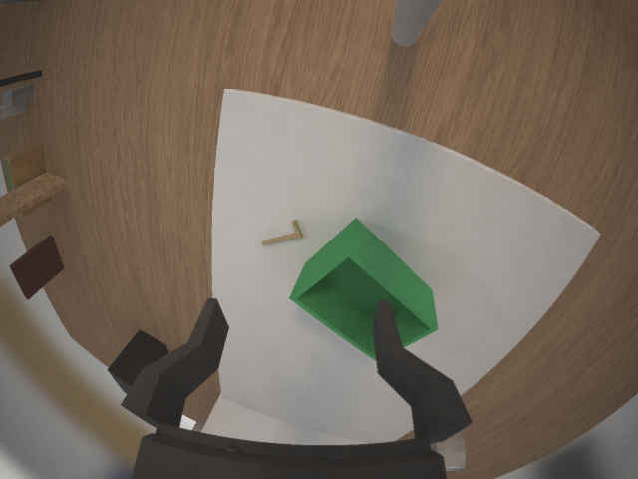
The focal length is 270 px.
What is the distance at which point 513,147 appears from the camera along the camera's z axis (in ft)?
2.648

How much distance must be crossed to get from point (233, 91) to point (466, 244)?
0.397m

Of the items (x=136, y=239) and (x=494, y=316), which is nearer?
(x=494, y=316)

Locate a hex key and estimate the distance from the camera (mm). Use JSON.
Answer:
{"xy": [286, 237], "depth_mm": 413}

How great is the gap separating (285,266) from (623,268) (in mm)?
1863

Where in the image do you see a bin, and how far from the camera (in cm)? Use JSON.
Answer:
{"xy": [360, 293], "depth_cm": 44.4}

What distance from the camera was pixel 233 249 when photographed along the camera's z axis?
461 millimetres

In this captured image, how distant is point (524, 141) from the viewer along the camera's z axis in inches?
30.78

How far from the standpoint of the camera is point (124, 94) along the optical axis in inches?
40.13

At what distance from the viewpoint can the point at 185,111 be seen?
1019mm

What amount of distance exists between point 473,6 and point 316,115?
888 mm

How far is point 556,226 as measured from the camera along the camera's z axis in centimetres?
30.6

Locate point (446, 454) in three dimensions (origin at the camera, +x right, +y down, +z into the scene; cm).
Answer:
(89.6, 151.4, 135.0)

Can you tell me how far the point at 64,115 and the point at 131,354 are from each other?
2052mm

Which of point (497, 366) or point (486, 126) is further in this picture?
point (497, 366)

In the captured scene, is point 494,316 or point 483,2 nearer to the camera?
point 494,316

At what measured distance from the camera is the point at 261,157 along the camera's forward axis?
0.365 metres

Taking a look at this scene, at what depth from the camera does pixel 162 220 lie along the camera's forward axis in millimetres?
1362

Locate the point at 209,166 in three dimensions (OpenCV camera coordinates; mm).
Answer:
(-493, -331, 1133)
